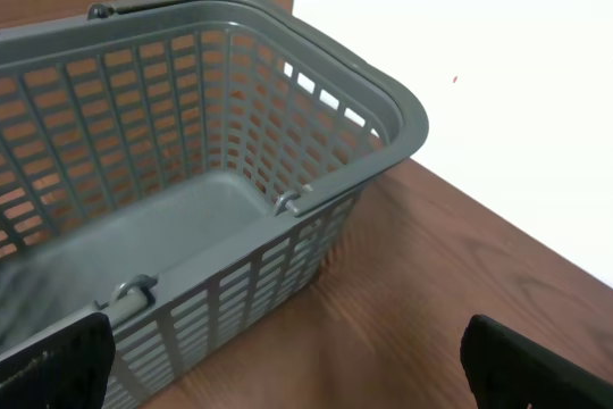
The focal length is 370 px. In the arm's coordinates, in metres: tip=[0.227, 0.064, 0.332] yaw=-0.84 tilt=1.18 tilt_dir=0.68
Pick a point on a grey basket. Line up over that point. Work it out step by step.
Grey basket: pixel (183, 124)
Going straight down, the gripper lands: below the picture
Gap right in the picture ≈ -0.103 m
Gap up in the picture ≈ 0.351 m
Picture right, in the arm's axes = (cos(yaw), sin(yaw)) = (cos(-0.84), sin(-0.84)) = (0.667, -0.745)
Picture up, in the arm's axes = (-sin(yaw), cos(yaw)) = (0.745, 0.667)
Move = gap right × picture right + gap up × picture up = -0.103 × (0.667, -0.745) + 0.351 × (0.745, 0.667) = (0.193, 0.311) m
New position = tip + move = (0.227, 0.064) + (0.193, 0.311) = (0.420, 0.375) m
Length of the move = √(0.193² + 0.311²) = 0.366 m
Lined up to begin with (within 0.02 m)? 0.366 ≥ 0.02, so no
